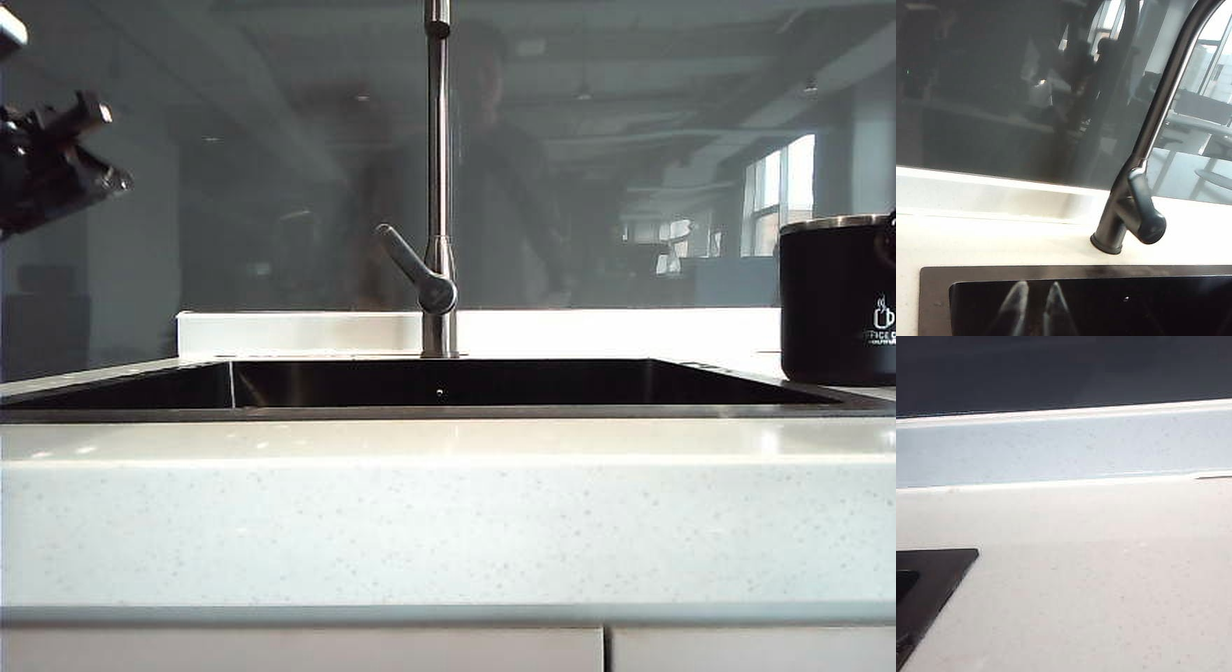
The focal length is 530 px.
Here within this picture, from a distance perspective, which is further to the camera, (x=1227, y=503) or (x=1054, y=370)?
(x=1054, y=370)

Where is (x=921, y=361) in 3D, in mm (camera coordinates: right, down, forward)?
(-105, -106, 434)

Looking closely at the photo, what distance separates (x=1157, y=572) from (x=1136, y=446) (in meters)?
0.14

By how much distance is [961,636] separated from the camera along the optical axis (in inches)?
10.67

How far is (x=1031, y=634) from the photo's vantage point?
0.26m

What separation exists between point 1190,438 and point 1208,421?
0.061ft

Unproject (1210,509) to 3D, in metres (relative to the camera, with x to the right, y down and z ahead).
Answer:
(0.100, 0.003, 0.358)

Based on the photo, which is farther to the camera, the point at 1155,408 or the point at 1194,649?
the point at 1155,408

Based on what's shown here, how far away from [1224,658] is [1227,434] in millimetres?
213

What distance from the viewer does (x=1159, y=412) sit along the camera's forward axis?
0.40 metres

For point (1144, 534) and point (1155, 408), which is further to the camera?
point (1155, 408)

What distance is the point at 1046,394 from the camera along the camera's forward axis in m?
0.42

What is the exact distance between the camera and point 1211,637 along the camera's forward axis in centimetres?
23.6

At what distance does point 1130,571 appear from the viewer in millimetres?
300

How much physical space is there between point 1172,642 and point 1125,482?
0.20m

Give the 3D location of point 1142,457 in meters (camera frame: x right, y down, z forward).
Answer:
(0.060, -0.036, 0.411)

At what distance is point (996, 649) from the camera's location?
0.840 ft

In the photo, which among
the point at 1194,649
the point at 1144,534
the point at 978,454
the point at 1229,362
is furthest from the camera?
the point at 978,454

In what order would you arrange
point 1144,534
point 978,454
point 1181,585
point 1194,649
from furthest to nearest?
point 978,454, point 1144,534, point 1181,585, point 1194,649

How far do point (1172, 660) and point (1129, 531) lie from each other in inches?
5.11

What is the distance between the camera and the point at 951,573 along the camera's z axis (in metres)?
0.33

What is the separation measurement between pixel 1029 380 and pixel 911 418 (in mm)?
99

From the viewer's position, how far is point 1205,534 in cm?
32.7
